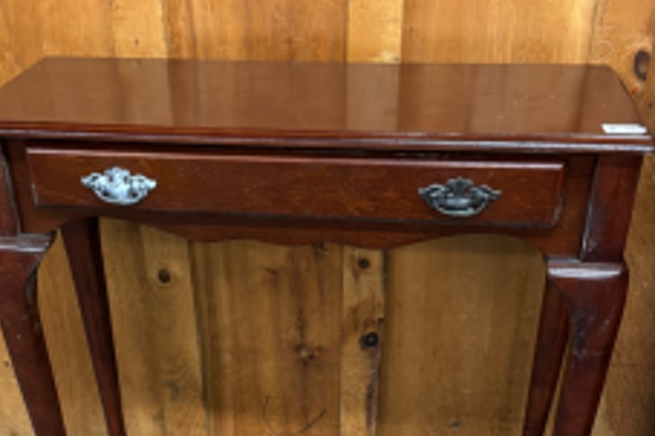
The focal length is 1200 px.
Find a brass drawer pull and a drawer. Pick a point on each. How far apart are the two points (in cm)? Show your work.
Brass drawer pull: pixel (457, 197), depth ≈ 134.6 cm
Drawer: pixel (298, 189), depth ≈ 137.0 cm
Offset across the image ≈ 17.9 cm
Depth offset = 137.0 - 134.6 = 2.4 cm
Distance = sqrt(offset across the image^2 + depth offset^2) = sqrt(17.9^2 + 2.4^2) = 18.1 cm
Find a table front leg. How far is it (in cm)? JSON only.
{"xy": [572, 414], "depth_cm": 148.4}
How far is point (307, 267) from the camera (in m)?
1.808
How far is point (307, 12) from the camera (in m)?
1.632
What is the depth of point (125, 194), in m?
1.396
